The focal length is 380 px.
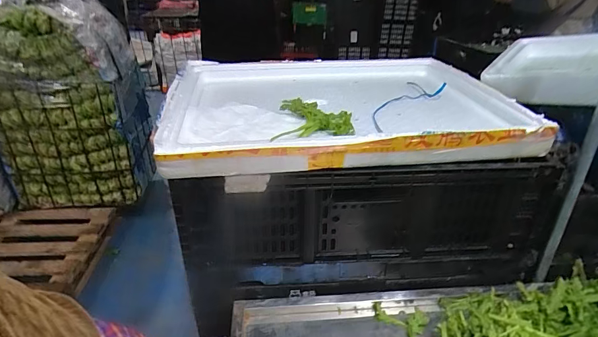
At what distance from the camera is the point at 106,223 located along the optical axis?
1.957 m

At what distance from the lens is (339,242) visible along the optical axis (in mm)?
633

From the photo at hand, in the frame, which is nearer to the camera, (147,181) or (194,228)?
(194,228)

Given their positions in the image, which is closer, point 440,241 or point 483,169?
point 483,169

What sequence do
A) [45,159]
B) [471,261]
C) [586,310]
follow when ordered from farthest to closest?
[45,159] > [471,261] > [586,310]

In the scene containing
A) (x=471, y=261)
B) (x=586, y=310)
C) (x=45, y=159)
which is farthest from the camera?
(x=45, y=159)

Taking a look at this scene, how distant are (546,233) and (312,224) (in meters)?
0.406

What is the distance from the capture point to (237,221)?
1.986 ft

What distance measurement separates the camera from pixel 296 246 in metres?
0.635

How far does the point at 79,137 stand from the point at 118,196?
36.1 cm

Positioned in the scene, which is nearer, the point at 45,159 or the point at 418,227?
the point at 418,227

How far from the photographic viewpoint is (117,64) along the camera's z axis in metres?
2.218

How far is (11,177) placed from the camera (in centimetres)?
205.3

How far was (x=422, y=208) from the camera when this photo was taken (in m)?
0.602

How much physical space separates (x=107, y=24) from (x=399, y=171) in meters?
2.255

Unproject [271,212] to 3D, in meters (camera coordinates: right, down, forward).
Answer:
(-0.043, 0.068, 0.599)

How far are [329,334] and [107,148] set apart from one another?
1.820 m

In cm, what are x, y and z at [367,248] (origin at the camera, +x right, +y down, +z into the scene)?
(11.5, 13.5, 63.7)

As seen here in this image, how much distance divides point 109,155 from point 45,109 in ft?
1.260

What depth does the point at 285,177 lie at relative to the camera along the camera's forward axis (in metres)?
0.562

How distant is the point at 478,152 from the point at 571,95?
298mm

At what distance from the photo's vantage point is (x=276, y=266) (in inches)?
25.30

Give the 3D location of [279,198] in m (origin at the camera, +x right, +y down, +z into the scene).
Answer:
(-0.030, 0.046, 0.585)
